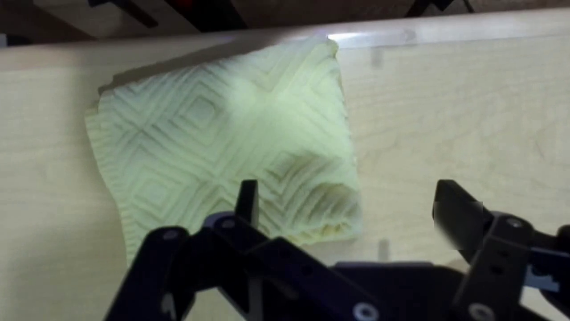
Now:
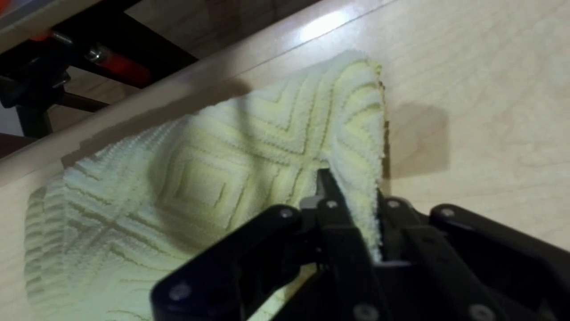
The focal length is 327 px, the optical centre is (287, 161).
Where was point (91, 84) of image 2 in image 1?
out of view
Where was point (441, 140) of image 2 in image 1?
[408, 144]
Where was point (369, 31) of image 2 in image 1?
[391, 58]
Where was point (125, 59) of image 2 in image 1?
out of view
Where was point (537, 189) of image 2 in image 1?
hidden
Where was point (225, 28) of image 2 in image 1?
out of view
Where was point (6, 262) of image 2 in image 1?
[63, 129]
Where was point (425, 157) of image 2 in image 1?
[396, 151]
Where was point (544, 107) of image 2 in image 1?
[472, 144]
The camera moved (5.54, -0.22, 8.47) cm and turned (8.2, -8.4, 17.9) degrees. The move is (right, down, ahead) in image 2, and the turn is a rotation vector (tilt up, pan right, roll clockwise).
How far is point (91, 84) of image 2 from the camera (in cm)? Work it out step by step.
In image 1: out of view, so can't triangulate
Estimated depth ~ 111.4 cm
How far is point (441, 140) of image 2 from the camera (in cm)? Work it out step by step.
In image 1: (408, 144)
Lens distortion: small
Corrected for the turn = (408, 144) rotated by (-8.2, 8.4, -17.9) degrees = (460, 144)
Shift in x = 460 - 441 = 19 px
Pixels from centre = 460 - 287 = 173 px
Depth = (focal length * move right - pixels from centre * move ahead) / shift = (327 * 5.54 - 173 * 8.47) / 19 = (1811.58 - 1465.31) / 19 = 346.27 / 19 = 18.2 cm
